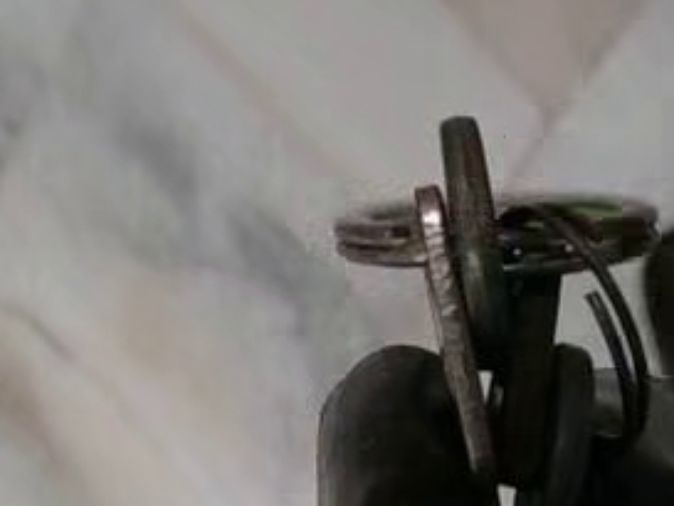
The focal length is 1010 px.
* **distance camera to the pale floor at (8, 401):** 70.3 centimetres
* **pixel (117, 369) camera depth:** 68.0 centimetres
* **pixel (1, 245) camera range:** 69.7 centimetres
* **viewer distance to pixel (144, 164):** 66.8 centimetres
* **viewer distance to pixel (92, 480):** 69.0 centimetres
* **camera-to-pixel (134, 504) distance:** 68.3 centimetres
